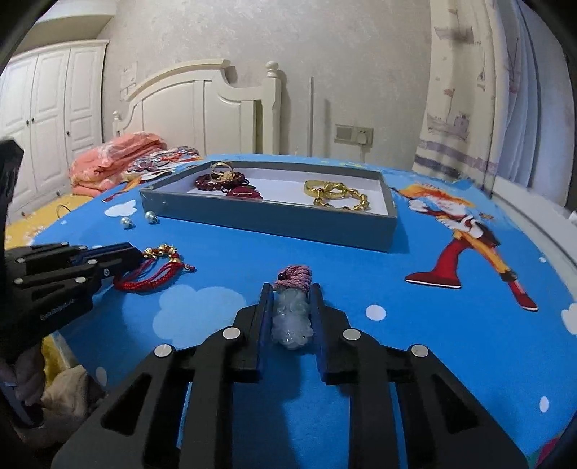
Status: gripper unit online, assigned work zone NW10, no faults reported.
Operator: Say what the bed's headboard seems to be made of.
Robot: White-painted wood
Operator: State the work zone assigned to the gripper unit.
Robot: NW10
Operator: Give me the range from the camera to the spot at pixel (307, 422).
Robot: 6.8 centimetres
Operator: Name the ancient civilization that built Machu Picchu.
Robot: Machu Picchu was built by the Inca civilization.
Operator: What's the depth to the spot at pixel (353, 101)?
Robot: 82.2 centimetres
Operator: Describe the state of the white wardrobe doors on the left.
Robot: The wardrobe doors are shut.
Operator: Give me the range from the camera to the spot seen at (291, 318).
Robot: 10.5 centimetres
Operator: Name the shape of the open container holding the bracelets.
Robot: Rectangular
